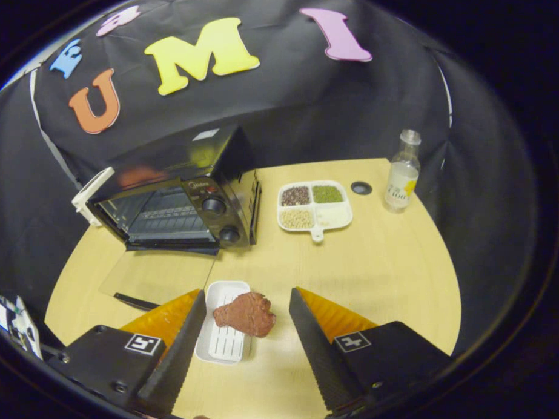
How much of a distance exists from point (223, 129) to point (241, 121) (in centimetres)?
21.3

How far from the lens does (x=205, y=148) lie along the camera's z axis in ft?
1.036

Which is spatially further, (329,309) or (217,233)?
(217,233)

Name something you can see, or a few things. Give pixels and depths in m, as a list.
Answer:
- tabletop (388, 266): 0.301 m

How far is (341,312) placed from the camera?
0.102 m

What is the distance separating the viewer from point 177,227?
0.384 m

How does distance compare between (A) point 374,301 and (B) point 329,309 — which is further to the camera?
(A) point 374,301

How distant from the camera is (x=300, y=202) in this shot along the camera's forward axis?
1.453ft

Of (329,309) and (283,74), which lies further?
(283,74)

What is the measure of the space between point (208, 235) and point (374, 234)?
330mm

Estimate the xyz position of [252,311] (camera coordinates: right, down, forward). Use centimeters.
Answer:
(-2.7, 13.5, 19.9)

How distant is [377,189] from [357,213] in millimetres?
120

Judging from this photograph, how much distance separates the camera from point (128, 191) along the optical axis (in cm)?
26.1

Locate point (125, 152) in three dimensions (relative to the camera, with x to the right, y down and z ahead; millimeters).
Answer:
(-614, -284, 597)

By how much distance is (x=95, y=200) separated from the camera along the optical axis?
278mm

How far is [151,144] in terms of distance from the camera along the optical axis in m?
0.593

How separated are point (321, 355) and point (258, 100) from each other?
2.151 feet

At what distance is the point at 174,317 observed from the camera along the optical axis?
8.6 cm
